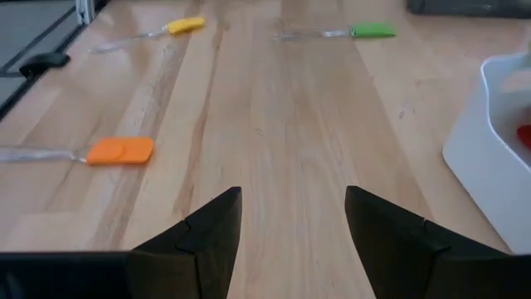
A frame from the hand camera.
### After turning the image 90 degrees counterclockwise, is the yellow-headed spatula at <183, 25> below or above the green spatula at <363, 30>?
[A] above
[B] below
B

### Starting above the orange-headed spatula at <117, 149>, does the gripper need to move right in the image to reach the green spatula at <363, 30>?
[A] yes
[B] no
A

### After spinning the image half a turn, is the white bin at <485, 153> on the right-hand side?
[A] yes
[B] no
B

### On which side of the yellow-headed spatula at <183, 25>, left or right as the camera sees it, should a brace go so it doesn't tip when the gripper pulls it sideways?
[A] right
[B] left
A

